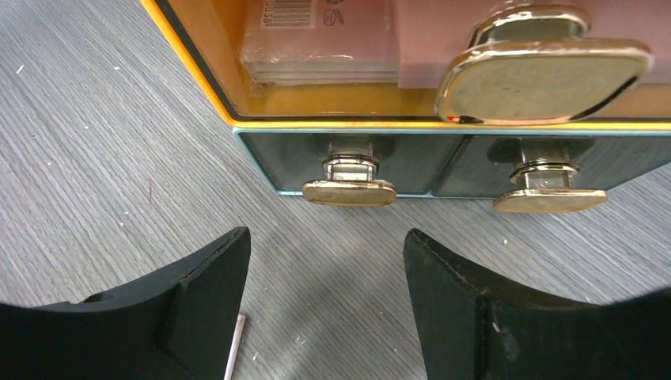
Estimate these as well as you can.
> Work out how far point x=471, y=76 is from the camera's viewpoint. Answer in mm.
69 millimeters.
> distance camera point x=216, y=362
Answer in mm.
108 millimeters.
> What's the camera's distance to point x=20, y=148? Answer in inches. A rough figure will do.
8 inches.
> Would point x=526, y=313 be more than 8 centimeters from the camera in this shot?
No.
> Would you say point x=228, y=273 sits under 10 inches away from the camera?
Yes.
